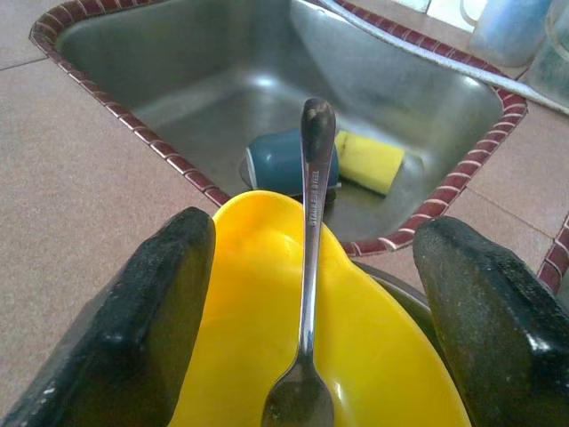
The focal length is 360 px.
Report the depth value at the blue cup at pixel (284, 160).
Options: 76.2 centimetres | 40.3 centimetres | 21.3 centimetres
40.3 centimetres
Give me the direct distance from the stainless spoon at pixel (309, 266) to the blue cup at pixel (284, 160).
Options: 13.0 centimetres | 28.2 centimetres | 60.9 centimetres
28.2 centimetres
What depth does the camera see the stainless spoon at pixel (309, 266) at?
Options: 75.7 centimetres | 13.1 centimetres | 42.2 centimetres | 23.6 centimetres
13.1 centimetres
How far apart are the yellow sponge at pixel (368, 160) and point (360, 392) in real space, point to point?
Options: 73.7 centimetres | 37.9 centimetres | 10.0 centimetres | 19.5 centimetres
37.9 centimetres
